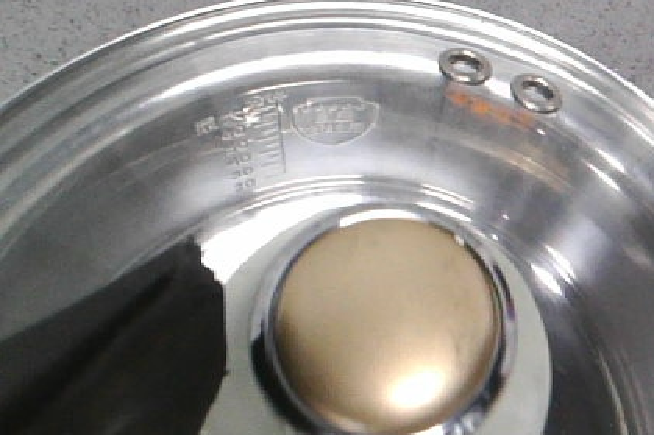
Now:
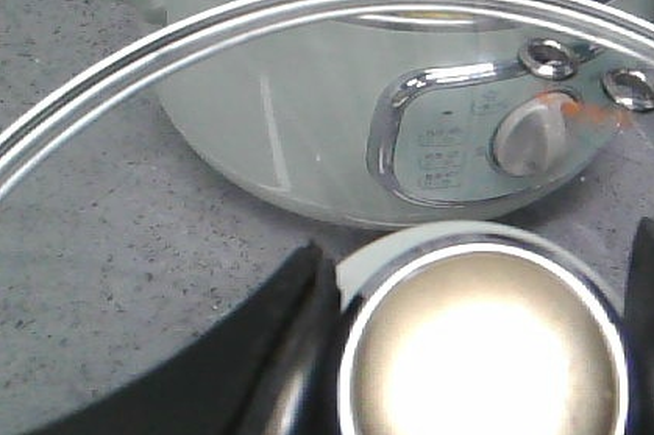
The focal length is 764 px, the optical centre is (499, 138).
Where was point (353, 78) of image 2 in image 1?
out of view
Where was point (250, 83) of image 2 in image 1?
out of view
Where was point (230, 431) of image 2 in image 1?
on the gripper
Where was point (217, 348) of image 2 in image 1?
on the gripper
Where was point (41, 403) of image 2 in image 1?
out of view
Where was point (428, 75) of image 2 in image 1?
out of view
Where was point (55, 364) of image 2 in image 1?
out of view
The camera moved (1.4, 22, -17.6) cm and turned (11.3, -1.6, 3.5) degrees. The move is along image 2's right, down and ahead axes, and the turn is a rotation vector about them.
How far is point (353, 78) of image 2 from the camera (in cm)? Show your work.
Match in image 1: out of view, so can't triangulate
Depth ≈ 27.9 cm
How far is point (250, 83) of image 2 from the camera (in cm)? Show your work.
Match in image 1: out of view, so can't triangulate
Depth ≈ 29.3 cm
